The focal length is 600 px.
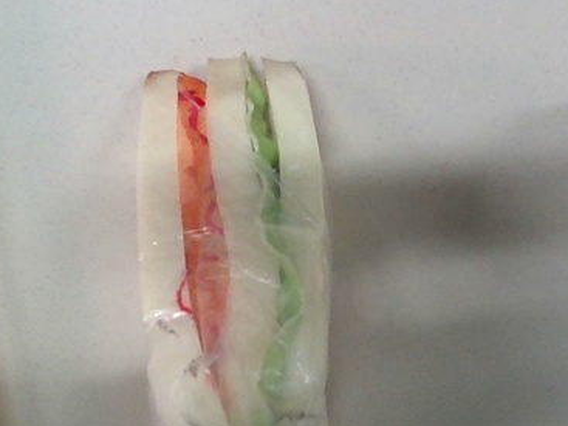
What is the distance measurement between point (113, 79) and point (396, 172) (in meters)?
0.097

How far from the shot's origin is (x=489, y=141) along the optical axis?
0.643 ft

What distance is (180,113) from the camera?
0.555 ft

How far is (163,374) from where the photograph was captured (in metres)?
0.129

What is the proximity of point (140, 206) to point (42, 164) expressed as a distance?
64 mm

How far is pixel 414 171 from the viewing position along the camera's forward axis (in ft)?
0.649

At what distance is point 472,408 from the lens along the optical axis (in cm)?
21.5

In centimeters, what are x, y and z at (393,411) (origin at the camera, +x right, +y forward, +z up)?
(3.9, 21.5, -7.0)

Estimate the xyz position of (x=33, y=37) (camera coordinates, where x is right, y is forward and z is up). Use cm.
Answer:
(-8.0, 19.0, 5.6)

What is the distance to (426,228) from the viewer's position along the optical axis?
0.662 ft

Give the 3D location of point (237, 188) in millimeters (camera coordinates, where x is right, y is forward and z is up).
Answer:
(-12, 152, 6)

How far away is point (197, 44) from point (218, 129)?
0.043m

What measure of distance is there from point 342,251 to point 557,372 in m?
0.089

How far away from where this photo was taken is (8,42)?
0.190m

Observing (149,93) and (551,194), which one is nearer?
(149,93)

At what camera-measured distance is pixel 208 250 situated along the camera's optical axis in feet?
0.469

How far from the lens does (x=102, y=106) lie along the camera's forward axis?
0.194 meters

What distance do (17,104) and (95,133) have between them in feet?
0.087

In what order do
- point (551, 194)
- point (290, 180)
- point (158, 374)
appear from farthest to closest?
point (551, 194) > point (290, 180) > point (158, 374)

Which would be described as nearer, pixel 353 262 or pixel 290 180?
pixel 290 180

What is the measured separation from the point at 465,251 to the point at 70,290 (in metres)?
0.135

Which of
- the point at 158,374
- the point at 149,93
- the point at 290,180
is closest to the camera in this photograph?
the point at 158,374

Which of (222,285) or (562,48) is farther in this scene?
(562,48)
